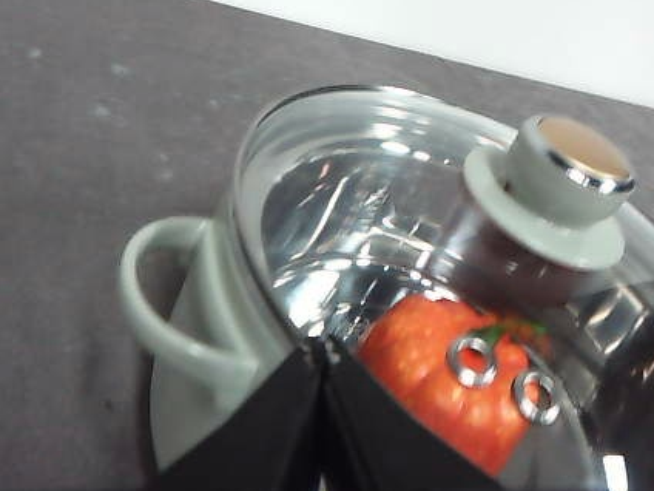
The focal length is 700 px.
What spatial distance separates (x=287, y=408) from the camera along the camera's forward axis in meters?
0.10

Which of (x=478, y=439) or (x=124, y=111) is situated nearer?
(x=478, y=439)

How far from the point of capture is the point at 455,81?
829mm

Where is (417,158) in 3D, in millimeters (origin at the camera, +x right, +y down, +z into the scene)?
(48, -46, 369)

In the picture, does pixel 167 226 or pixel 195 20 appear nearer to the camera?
pixel 167 226

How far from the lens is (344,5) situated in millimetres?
808

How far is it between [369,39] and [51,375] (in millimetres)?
622

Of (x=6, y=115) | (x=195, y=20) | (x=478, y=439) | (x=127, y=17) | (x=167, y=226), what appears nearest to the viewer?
(x=478, y=439)

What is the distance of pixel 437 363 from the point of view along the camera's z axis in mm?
230

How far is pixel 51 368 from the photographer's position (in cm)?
34.3

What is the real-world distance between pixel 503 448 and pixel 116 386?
0.661 feet

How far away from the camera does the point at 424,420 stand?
222 millimetres

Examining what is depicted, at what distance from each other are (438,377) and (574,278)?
0.07 meters

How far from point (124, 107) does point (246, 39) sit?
0.21m

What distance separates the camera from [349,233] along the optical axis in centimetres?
37.0

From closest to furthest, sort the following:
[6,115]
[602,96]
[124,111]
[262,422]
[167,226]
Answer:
[262,422]
[167,226]
[6,115]
[124,111]
[602,96]

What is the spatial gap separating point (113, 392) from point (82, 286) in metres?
0.07

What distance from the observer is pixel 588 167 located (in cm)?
24.7

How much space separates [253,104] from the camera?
609 millimetres

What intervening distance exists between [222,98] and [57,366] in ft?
1.05

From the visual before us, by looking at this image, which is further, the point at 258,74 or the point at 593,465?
the point at 258,74

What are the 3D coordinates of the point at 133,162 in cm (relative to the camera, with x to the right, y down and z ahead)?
(-13.5, -5.8, 48.7)

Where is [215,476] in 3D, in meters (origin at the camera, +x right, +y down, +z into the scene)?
(-0.013, 0.027, 0.083)
